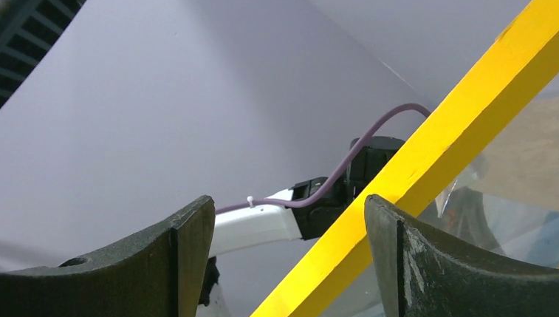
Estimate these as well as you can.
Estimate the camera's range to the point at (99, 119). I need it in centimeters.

83.3

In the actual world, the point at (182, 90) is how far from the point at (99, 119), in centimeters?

22.1

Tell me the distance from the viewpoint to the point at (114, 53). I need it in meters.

0.826

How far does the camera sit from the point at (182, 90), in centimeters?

85.1

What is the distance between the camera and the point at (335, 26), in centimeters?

87.7

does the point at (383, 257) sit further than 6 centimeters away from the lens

yep

